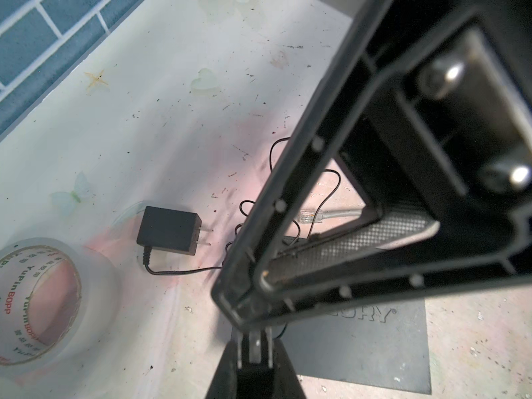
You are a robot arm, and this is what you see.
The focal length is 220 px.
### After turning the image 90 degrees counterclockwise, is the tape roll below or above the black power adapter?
below

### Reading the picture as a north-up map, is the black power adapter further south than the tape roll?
no

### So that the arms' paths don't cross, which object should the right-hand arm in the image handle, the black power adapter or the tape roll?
the black power adapter

